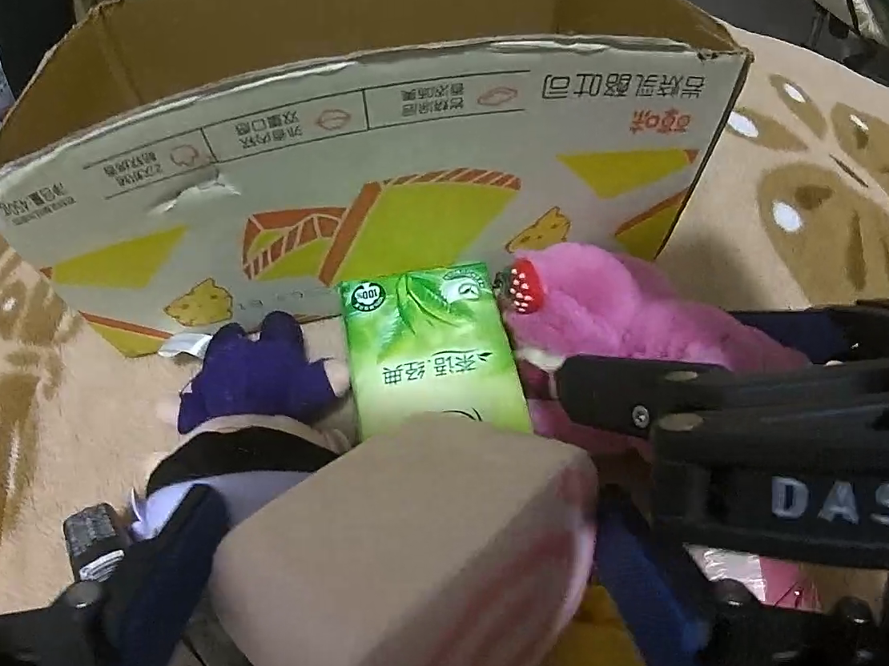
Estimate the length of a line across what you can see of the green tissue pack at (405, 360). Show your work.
Actual span ≈ 5.1 cm
Opposite edges: (349, 369), (509, 345)
Apparent span = √((509 - 349)² + (369 - 345)²) = 162 px
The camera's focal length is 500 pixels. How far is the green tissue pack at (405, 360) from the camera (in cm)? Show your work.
Distance from the camera = focal length × actual span / apparent span = 500 × 5.1 / 162 = 15.7 cm
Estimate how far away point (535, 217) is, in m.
0.161
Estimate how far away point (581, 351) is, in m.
0.140
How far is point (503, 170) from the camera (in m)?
0.140
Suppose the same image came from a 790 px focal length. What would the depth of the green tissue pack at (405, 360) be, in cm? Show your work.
Distance from the camera = focal length × actual span / apparent span = 790 × 5.1 / 162 = 24.9 cm
